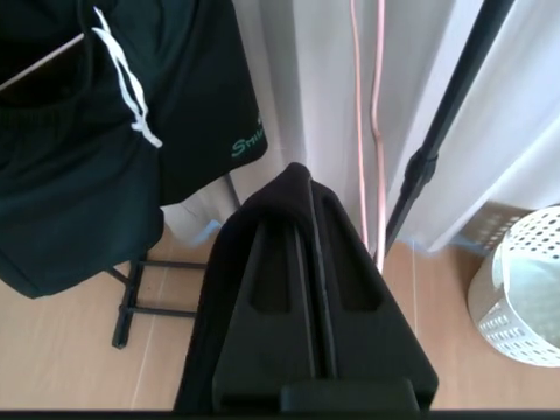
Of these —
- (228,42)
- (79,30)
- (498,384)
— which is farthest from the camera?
(498,384)

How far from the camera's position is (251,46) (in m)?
0.584

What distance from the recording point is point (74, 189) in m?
0.508

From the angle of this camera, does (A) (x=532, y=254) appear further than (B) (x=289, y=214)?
Yes

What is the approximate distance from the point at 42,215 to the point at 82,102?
187 mm

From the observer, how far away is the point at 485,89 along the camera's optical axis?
0.668 metres

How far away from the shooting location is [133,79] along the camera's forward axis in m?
0.407

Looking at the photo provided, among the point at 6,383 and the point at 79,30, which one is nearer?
the point at 79,30

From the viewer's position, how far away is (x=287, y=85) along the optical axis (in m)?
0.622

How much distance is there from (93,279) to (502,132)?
1.283 m

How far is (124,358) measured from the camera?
1188 mm

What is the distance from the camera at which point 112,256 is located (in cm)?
62.0

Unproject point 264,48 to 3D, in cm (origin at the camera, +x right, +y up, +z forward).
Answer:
(-2.4, 25.1, 58.9)

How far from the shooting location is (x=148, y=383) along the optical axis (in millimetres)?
1149

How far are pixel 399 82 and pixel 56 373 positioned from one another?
128.6cm

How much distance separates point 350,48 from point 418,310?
88.5cm

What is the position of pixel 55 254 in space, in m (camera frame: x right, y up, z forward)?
(-0.327, -0.066, 0.547)

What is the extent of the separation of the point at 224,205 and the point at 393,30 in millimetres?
639

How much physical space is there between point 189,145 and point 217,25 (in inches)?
7.42

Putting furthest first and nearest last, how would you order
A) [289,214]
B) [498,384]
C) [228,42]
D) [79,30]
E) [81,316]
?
[81,316] → [498,384] → [228,42] → [79,30] → [289,214]

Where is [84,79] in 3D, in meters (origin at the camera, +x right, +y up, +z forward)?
(-0.203, 0.136, 0.390)

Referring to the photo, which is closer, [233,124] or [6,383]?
[233,124]

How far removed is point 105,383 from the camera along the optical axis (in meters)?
1.159
